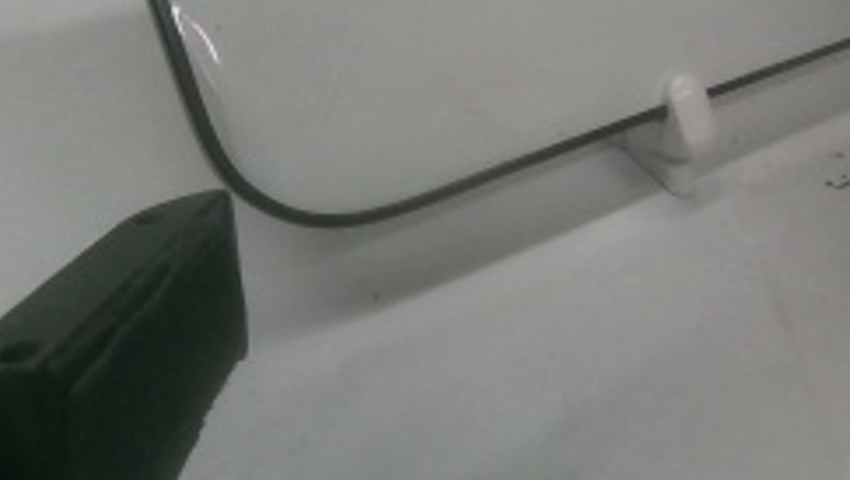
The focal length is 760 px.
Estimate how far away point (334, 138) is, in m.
0.172
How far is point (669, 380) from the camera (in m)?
0.181
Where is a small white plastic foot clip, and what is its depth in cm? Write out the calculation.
Location: (669, 145)
Edge pixels: (652, 171), (709, 104)
Apparent size = √((709 - 652)² + (171 - 104)²) = 88 px
True size ≈ 2.6 cm
Distance from the camera = focal length × true size / apparent size = 760 × 2.6 / 88 = 22.5 cm
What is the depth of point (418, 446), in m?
0.164
